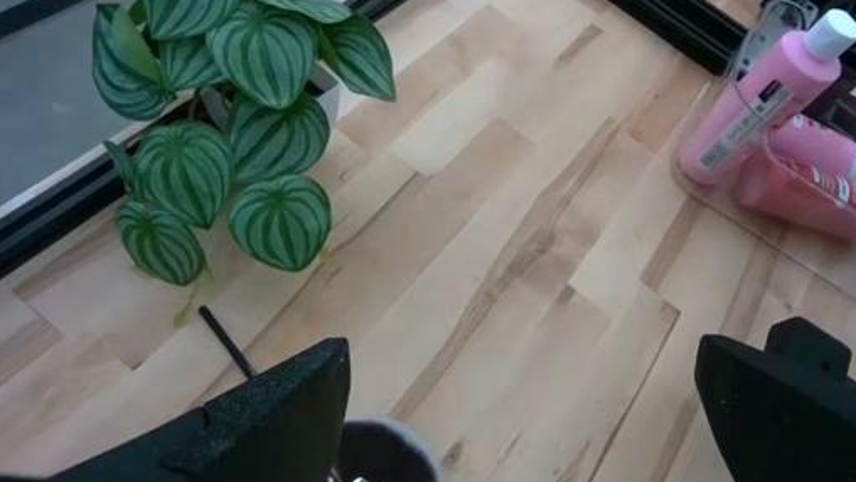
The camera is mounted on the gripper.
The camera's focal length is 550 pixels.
Counting pixel columns from the left edge, does the pink squeeze bottle located at 794,73 sit in a lower-numbered column than the plant? no
Suppose a robot drags the pink squeeze bottle located at 794,73 a little to the left. Relative to the image, is that toward the centre or away from the centre? toward the centre
Would shoving the plant leftward bring it closer to the middle of the picture? no
